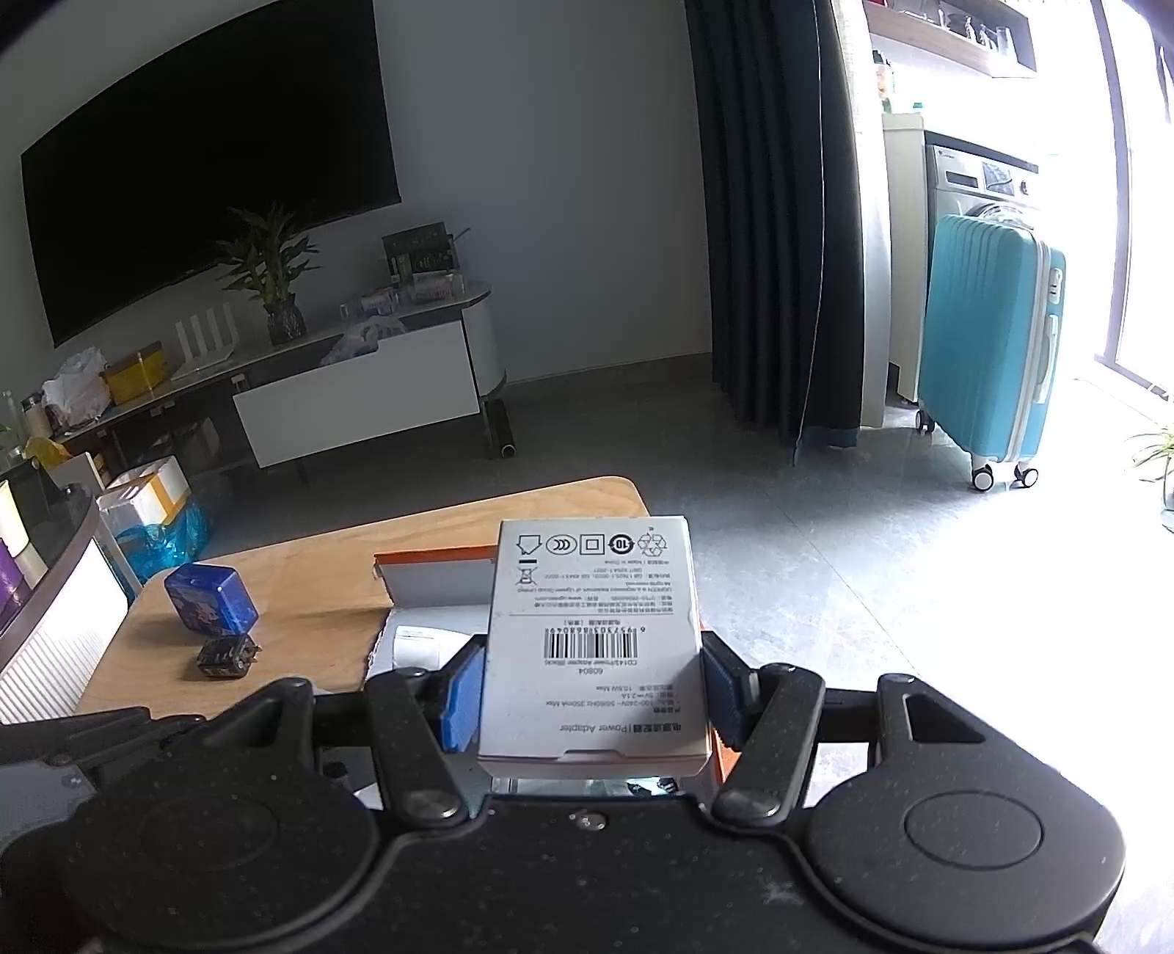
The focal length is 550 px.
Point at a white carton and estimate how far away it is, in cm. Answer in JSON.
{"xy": [593, 664], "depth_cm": 12.3}
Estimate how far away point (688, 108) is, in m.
1.267
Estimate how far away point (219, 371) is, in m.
1.185
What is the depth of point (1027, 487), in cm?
105.4
